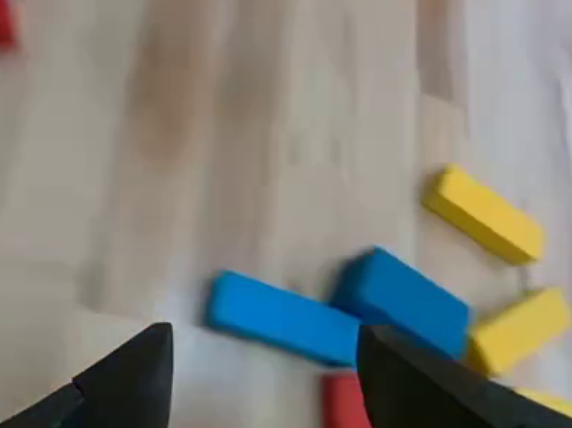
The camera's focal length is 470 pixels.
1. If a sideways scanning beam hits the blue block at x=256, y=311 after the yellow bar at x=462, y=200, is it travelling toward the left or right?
left
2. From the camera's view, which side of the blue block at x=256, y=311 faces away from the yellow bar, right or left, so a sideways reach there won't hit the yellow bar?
left
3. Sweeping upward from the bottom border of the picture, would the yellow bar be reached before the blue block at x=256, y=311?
no
